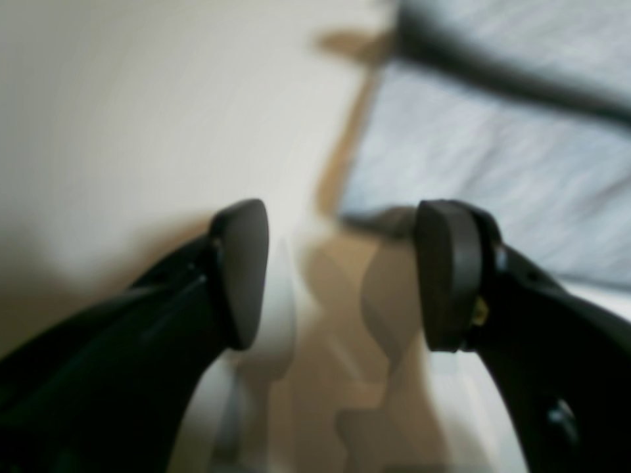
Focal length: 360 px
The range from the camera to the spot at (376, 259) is 0.12 metres.
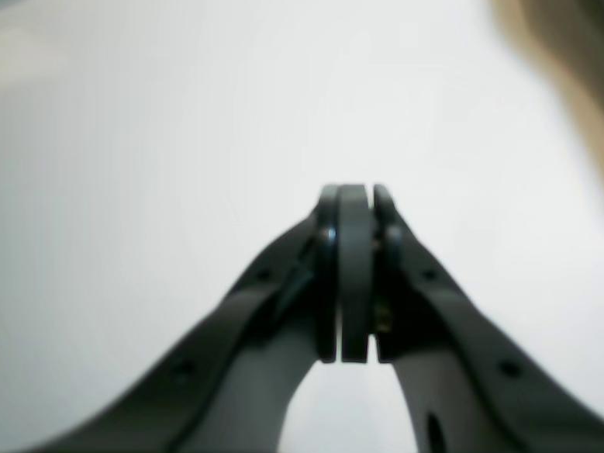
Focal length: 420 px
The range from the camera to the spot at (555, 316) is 0.15 metres.
